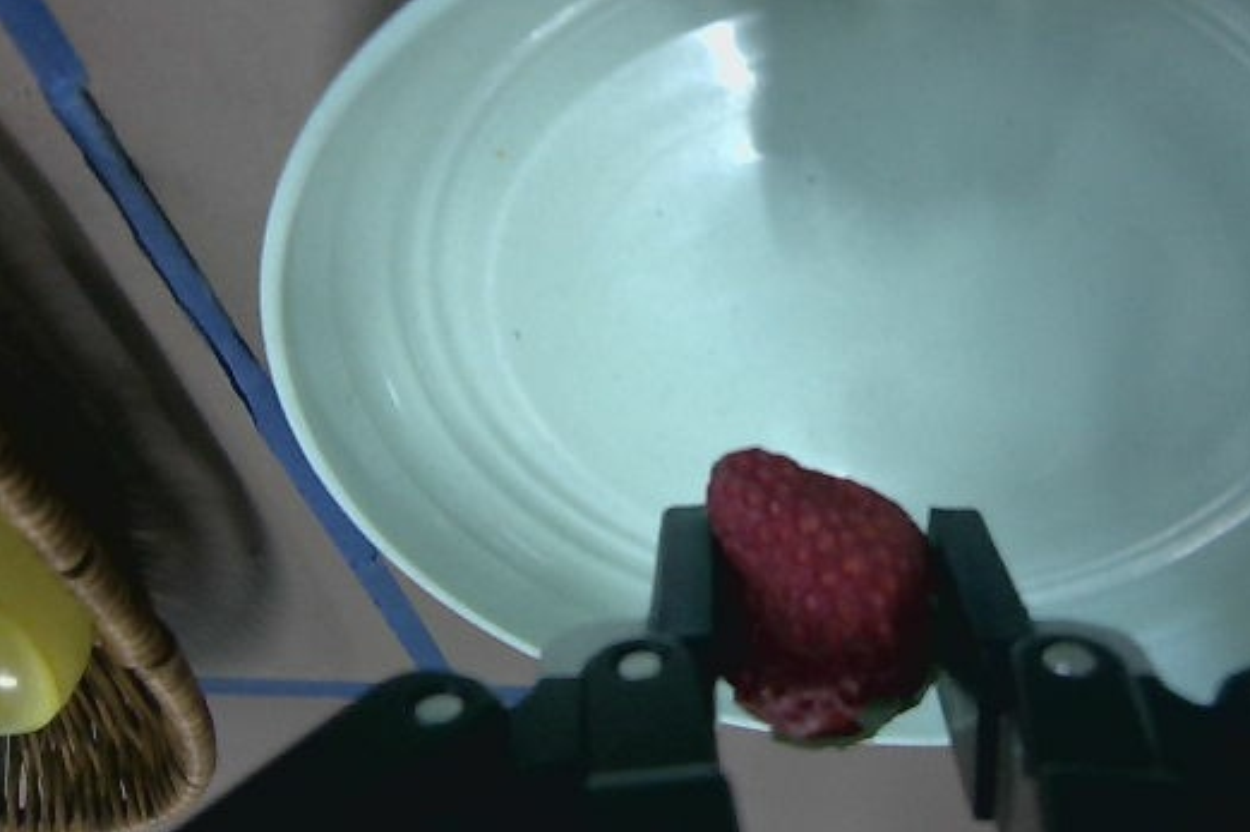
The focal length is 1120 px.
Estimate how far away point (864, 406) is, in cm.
20.4
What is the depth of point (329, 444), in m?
0.194
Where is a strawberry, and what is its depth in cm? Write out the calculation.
Position in the image: (826, 622)
Edge pixels: (819, 473), (819, 742)
Apparent size = 742 − 473 = 269 px
True size ≈ 3.1 cm
Depth = focal length × true size ÷ apparent size = 1120 × 3.1 ÷ 269 = 12.9 cm
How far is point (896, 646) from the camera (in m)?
0.129
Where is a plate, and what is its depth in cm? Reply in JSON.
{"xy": [1032, 183], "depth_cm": 16.6}
